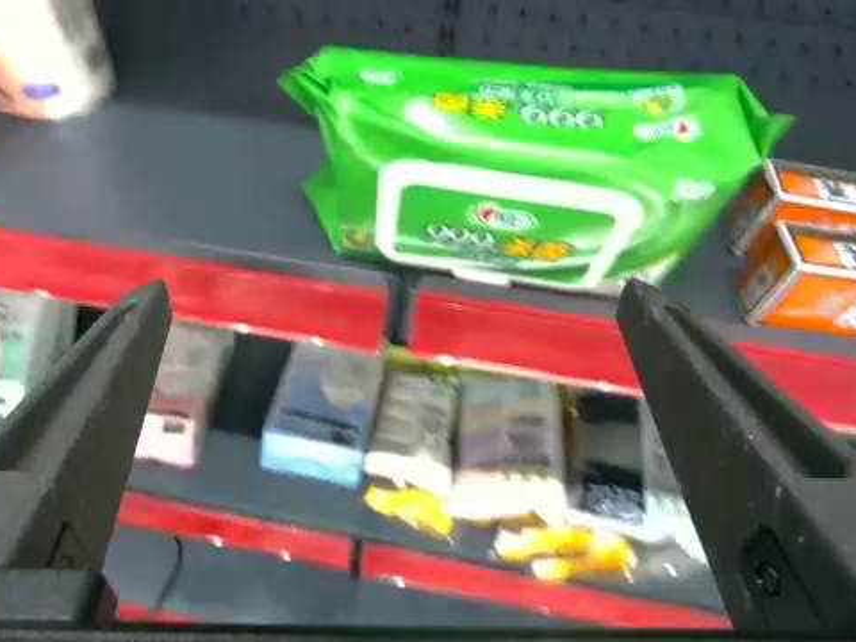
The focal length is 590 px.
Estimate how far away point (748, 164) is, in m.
0.239
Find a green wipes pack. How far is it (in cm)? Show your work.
Location: (512, 172)
Edges: (328, 160), (737, 188)
Size in pixels = sqrt((737 - 328)^2 + (188 - 160)^2) = 410 px
True size ≈ 17.6 cm
Depth = focal length * true size / size in pixels = 590 * 17.6 / 410 = 25.3 cm
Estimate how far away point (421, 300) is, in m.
0.322
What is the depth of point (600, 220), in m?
0.261
